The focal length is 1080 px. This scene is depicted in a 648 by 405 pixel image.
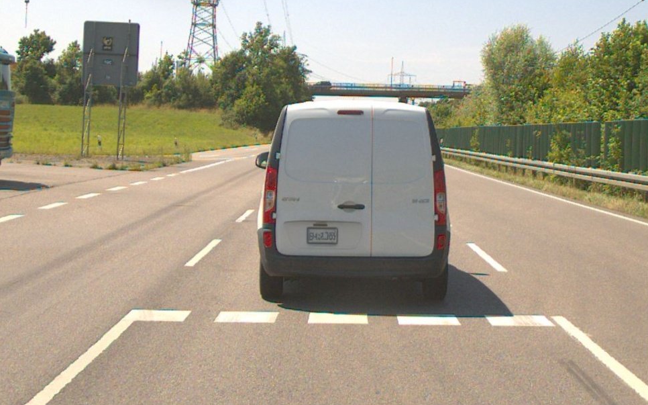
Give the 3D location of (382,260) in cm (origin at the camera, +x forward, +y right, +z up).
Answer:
(934, 50, -48)

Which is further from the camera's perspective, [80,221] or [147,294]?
[80,221]

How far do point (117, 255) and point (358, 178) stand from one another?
15.6 feet

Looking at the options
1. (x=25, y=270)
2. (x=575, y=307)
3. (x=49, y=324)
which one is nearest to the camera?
(x=49, y=324)

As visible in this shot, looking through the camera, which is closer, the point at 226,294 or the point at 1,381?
the point at 1,381

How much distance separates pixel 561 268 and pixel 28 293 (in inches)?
233

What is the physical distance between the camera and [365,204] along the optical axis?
942cm

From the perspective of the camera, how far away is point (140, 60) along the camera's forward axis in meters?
45.3

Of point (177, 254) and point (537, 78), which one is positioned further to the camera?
point (537, 78)

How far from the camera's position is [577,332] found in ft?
27.8

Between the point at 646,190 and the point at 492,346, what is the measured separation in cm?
1735

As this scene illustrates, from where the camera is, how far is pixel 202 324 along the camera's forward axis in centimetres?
877

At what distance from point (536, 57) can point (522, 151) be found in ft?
67.3

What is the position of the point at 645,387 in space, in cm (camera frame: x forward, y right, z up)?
(664, 197, -108)

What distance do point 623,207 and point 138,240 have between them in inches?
482

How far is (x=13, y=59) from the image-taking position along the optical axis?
2761cm

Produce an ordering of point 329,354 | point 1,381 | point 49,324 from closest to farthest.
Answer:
point 1,381, point 329,354, point 49,324

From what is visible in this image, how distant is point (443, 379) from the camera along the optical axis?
6879 millimetres

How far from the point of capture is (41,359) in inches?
286

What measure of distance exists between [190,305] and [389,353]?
98.6 inches

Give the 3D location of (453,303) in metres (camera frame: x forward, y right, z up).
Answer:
(9.81, 1.16, -0.87)

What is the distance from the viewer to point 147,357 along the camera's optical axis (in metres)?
7.38

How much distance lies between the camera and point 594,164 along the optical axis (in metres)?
29.3
